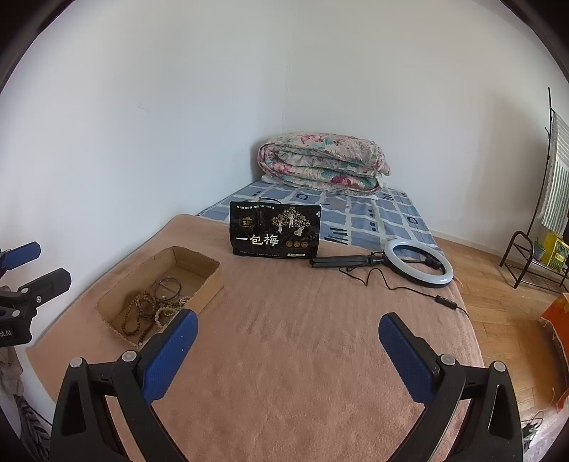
What displacement of the black snack bag at (269, 230), in camera-frame left/right, up/down and forward/back, would make it coincide with the cardboard box at (198, 273)?
1. 0.170 m left, then 0.108 m up, then 0.066 m back 2. 0.170 m right, then 0.108 m up, then 0.066 m back 3. 0.170 m left, then 0.108 m down, then 0.066 m back 4. 0.170 m right, then 0.108 m down, then 0.066 m back
3.
Is the black snack bag at (269, 230) skinnier than 0.09 m?
1. Yes 2. No
2.
